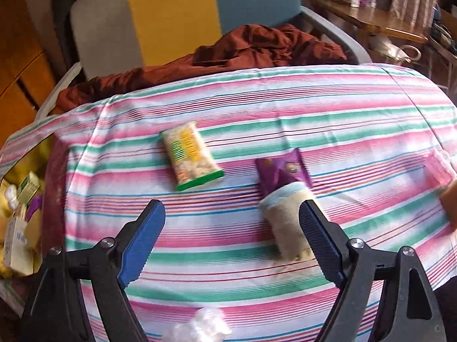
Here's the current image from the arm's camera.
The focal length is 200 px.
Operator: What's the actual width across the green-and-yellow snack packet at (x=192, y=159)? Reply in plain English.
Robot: It's about 52 millimetres across.
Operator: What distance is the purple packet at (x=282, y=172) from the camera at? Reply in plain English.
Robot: Approximately 214 millimetres.
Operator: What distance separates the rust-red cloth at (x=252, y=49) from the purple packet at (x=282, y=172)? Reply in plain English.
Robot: Best guess: 424 millimetres.
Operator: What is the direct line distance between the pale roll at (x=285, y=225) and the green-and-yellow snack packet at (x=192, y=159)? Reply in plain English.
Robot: My estimate is 139 millimetres.
